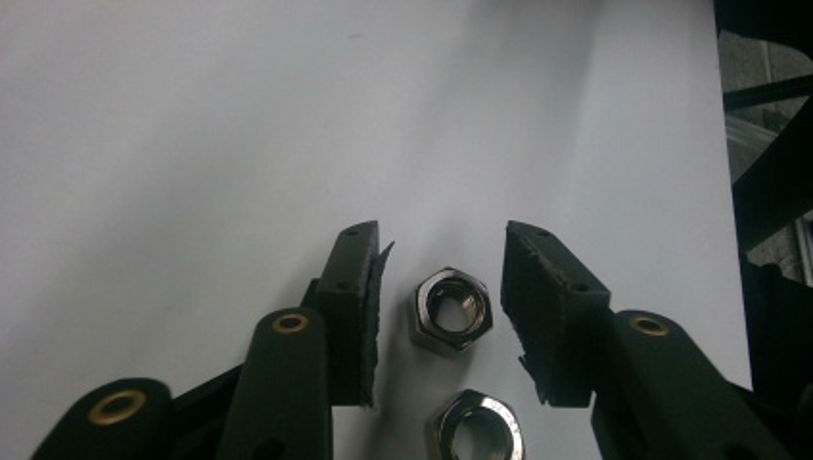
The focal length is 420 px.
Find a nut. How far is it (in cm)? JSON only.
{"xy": [449, 284], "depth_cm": 11.3}
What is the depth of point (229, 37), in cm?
15.3
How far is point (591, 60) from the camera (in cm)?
18.6
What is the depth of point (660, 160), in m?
0.166
